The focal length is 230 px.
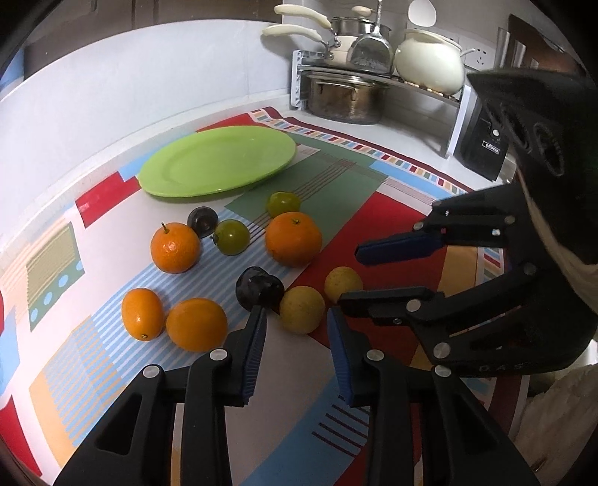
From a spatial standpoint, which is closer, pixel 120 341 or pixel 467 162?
pixel 120 341

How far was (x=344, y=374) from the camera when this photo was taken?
0.076 metres

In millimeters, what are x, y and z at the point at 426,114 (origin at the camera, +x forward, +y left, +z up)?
(477, -361, 386)

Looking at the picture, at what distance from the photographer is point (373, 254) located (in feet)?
0.468

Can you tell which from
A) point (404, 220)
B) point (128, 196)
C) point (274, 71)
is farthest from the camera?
point (274, 71)

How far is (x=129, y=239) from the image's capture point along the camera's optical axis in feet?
0.620

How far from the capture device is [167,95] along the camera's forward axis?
274mm

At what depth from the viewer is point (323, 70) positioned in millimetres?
384

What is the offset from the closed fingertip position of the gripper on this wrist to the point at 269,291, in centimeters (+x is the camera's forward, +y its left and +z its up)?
(0.3, 1.6, 1.3)

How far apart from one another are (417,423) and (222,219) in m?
0.226

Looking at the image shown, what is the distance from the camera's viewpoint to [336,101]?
1.364 ft

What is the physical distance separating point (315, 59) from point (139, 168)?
0.490 meters

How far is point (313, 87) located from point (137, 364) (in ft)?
1.855

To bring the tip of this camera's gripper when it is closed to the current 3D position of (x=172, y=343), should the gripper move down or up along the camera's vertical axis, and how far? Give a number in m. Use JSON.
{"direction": "down", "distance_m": 0.024}

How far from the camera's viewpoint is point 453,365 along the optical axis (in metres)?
0.062

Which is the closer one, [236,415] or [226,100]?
[236,415]

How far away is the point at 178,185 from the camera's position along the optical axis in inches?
8.96

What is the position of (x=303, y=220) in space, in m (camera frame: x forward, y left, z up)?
(0.160, -0.005, 0.023)

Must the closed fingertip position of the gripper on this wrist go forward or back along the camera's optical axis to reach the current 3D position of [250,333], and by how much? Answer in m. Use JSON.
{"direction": "back", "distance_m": 0.041}

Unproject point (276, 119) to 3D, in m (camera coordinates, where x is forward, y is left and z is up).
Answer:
(0.431, 0.042, 0.286)

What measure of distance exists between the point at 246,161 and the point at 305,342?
241 millimetres

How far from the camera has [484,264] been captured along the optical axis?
0.180 meters

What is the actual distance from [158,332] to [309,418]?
0.346 feet

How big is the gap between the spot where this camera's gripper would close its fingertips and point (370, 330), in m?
0.052

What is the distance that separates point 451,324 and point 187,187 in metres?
0.254

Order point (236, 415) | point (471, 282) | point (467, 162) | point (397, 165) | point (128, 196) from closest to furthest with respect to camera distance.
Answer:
point (236, 415)
point (471, 282)
point (128, 196)
point (397, 165)
point (467, 162)

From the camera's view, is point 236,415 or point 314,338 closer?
point 236,415
